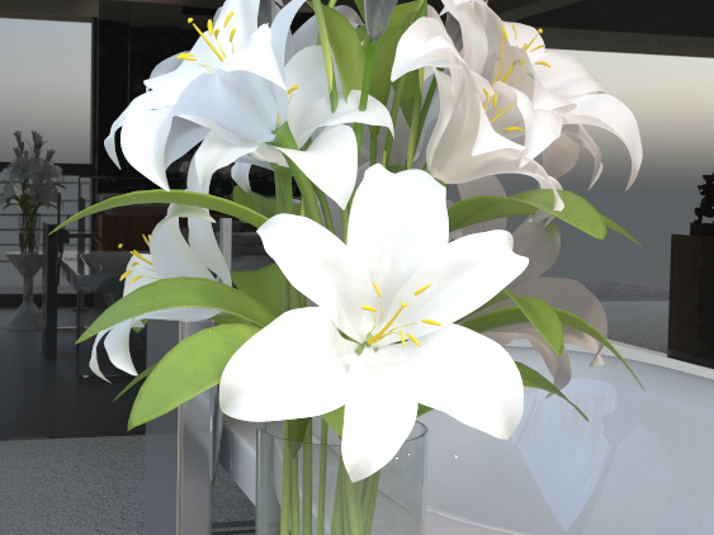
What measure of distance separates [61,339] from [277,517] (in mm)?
3334

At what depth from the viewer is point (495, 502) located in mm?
2939

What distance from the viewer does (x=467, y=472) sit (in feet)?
9.82

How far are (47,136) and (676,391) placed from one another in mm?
2391

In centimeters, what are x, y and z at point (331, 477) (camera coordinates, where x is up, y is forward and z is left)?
(-16, 86, 2)

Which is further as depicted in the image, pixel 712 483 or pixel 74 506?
pixel 74 506

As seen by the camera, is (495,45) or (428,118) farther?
(428,118)

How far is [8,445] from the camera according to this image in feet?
13.0

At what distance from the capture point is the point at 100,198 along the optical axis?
4.07m

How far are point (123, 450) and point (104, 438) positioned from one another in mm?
216

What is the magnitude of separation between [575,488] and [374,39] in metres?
2.25

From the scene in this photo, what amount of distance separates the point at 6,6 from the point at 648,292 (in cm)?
283

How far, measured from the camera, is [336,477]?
0.86m

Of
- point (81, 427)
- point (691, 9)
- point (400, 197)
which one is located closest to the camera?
point (400, 197)

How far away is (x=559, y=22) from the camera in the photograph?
15.1ft

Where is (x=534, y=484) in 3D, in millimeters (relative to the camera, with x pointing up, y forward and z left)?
(-557, 2933, -454)

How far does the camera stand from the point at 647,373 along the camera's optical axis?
2846 millimetres

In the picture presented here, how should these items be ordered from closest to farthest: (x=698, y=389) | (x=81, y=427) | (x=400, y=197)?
(x=400, y=197) → (x=698, y=389) → (x=81, y=427)

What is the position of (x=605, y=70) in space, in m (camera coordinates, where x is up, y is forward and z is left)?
(0.82, 4.68, -1.02)

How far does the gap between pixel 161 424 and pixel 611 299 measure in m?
3.06

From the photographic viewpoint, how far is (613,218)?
15.6 ft

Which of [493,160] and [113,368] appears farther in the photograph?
[113,368]

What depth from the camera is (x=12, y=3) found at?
391 cm
